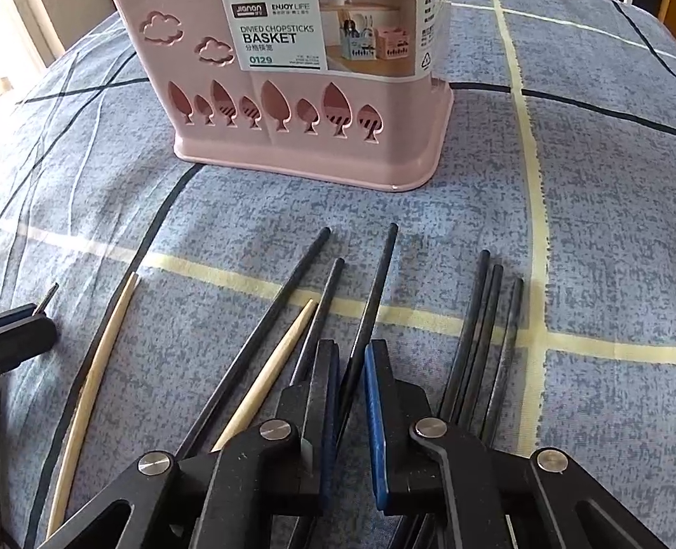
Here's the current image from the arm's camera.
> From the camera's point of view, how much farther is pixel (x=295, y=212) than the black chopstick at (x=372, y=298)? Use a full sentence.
Seen from the camera, pixel (x=295, y=212) lies further off than the black chopstick at (x=372, y=298) by about 2.5 cm.
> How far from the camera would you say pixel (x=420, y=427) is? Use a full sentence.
The photo places pixel (x=420, y=427) at a depth of 7.6 cm.
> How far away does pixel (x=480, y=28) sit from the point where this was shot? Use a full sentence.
Pixel (x=480, y=28) has a depth from the camera of 24.8 cm.
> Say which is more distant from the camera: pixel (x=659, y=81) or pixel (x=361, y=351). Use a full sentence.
Of the two, pixel (x=659, y=81) and pixel (x=361, y=351), the farther is pixel (x=659, y=81).
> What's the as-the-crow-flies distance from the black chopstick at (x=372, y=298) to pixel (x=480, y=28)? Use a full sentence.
The vector from the black chopstick at (x=372, y=298) to pixel (x=480, y=28) has a length of 24.9 cm.
